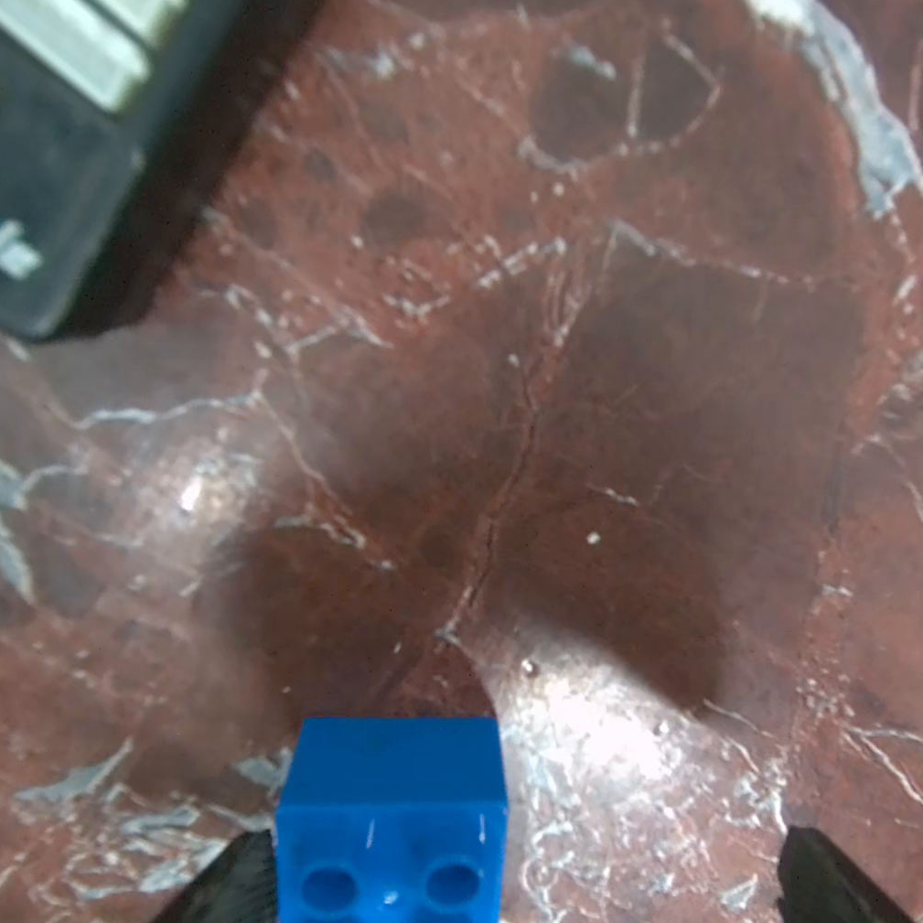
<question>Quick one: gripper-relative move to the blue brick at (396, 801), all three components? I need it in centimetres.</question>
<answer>1.8 cm to the left / 1.7 cm up / 0.4 cm back</answer>
